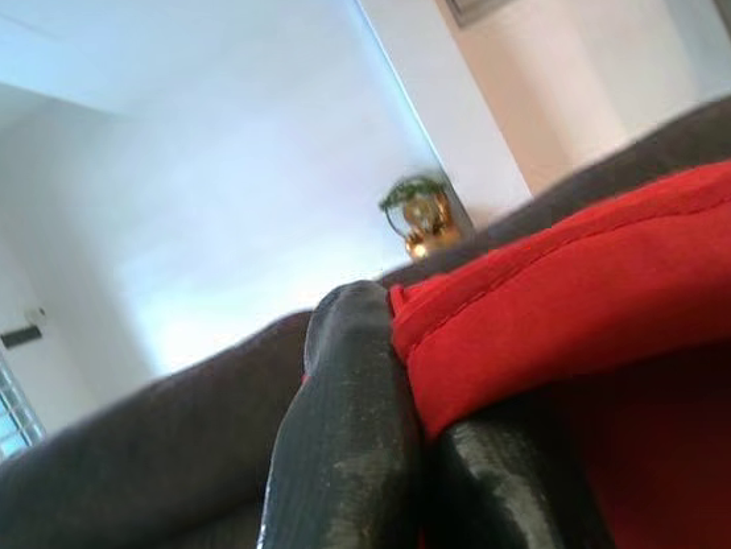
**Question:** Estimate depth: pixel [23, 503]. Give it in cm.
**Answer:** 89.0 centimetres

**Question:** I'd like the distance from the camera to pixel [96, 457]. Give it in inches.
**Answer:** 33.5 inches

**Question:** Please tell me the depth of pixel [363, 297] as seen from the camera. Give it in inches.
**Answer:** 3.3 inches

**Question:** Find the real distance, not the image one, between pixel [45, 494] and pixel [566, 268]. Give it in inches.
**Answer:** 41.2 inches

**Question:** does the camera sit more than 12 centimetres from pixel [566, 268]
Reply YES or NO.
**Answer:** NO

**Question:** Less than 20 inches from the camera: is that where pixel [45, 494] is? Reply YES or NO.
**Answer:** NO

